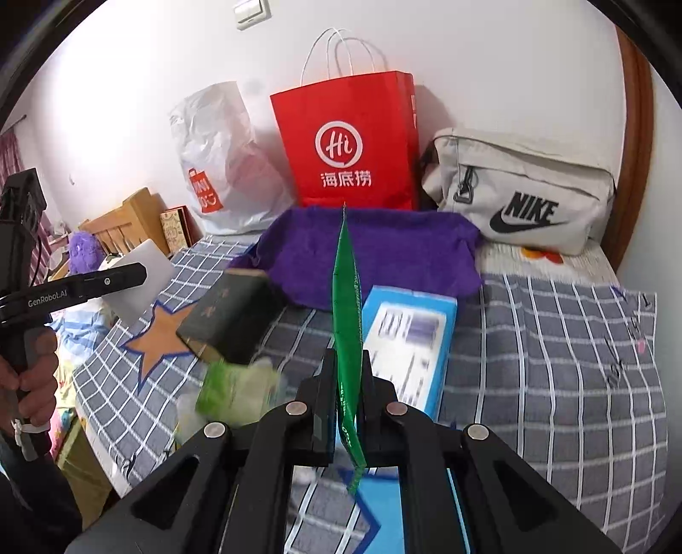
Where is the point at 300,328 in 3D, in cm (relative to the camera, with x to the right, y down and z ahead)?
(-5.6, 4.7, 32.0)

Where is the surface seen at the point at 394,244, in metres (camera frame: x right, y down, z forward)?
(0.077, -0.073, 0.412)

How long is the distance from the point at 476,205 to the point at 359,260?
208mm

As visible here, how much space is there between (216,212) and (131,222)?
68.1 centimetres

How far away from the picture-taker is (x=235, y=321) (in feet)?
0.889

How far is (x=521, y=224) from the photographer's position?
33.5cm

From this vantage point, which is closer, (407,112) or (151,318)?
(407,112)

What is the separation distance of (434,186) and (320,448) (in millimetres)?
437

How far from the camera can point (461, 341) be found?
268mm

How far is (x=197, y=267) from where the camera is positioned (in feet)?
1.556

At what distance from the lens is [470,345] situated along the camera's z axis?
261 millimetres

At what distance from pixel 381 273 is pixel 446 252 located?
0.336 ft

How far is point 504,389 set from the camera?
8.20 inches

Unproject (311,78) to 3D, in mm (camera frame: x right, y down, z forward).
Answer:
(-70, -432, 405)

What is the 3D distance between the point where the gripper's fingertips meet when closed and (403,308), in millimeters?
123

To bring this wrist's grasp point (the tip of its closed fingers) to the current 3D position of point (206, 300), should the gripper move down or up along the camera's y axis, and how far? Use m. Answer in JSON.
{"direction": "up", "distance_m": 0.024}

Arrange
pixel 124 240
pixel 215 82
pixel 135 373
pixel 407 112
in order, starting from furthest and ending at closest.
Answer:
pixel 124 240, pixel 215 82, pixel 407 112, pixel 135 373

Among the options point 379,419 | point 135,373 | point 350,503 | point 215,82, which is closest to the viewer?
point 379,419

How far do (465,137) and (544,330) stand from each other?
0.970ft

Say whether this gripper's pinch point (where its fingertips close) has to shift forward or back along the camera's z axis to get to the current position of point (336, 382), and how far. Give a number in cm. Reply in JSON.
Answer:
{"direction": "back", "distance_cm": 4.2}

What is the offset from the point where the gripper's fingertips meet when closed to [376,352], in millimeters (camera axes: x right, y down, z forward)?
(24, 15, 83)

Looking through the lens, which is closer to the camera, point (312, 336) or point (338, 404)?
point (338, 404)

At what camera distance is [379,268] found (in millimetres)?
377

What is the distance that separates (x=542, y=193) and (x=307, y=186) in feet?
1.376

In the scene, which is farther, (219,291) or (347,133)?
(347,133)

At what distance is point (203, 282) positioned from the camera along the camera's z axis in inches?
17.10

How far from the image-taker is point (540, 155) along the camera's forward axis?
0.918ft
